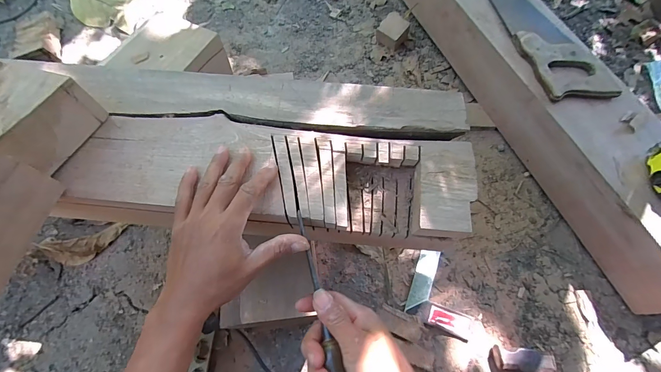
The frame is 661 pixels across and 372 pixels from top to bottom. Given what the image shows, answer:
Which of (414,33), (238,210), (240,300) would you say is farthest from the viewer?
(414,33)

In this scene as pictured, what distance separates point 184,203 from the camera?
1.094 ft

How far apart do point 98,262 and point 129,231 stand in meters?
0.08

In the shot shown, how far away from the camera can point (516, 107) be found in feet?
2.19

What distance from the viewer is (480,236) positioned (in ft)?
2.13

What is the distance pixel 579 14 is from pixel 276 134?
1038 mm

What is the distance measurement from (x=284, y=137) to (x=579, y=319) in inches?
24.32

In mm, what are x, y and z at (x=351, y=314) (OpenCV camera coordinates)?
(21, 127, 315)

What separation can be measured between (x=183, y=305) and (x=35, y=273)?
0.57m

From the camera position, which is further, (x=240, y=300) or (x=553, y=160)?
(x=553, y=160)

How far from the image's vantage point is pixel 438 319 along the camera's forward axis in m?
0.58

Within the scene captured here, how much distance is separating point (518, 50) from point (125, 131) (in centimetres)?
70.8

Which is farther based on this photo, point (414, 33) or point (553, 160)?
point (414, 33)

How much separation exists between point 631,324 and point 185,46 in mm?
1009

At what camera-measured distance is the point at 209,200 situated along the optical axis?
322 millimetres

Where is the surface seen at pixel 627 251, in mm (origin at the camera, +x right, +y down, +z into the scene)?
(498, 110, 535)

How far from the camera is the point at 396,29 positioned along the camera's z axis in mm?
828

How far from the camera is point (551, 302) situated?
0.59 m

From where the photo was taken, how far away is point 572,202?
2.011ft

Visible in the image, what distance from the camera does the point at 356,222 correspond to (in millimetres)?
385

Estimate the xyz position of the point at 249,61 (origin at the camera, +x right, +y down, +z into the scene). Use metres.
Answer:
(-0.216, -0.331, 0.854)

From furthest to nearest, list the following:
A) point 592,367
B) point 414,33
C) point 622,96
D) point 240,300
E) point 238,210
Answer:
point 414,33 → point 622,96 → point 592,367 → point 240,300 → point 238,210

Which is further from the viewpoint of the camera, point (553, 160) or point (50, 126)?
point (553, 160)
